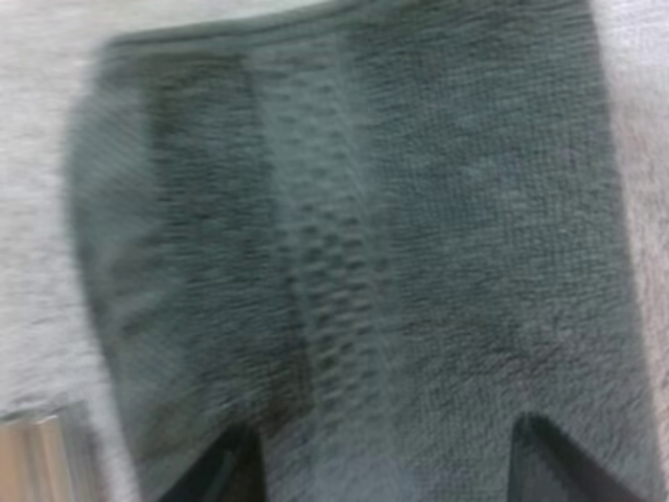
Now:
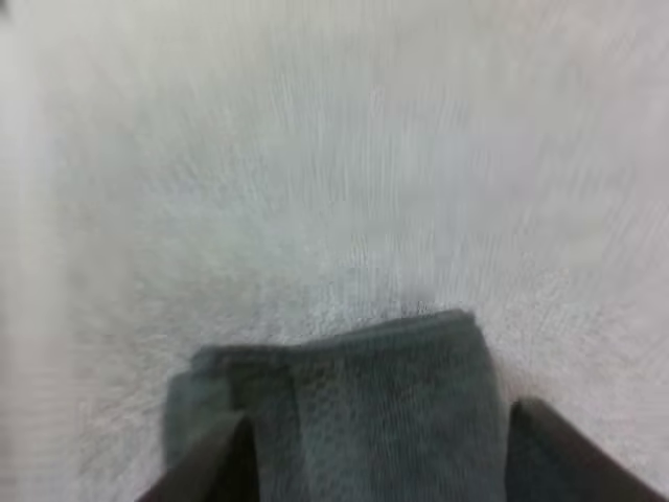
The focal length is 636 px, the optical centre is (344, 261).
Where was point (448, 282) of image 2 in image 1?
out of view
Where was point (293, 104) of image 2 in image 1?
out of view
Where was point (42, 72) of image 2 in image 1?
out of view
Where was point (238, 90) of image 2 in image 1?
out of view
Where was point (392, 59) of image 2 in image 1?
out of view
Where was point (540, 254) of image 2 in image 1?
out of view
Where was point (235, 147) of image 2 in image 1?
out of view
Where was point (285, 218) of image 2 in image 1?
out of view
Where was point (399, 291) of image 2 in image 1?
out of view
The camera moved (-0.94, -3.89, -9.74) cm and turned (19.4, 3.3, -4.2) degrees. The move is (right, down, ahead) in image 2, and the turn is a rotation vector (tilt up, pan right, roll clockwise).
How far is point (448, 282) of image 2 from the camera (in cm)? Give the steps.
In image 1: out of view, so can't triangulate
Estimated depth ≈ 29.7 cm
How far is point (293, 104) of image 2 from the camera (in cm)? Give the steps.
In image 1: out of view, so can't triangulate
Estimated depth ≈ 30.7 cm
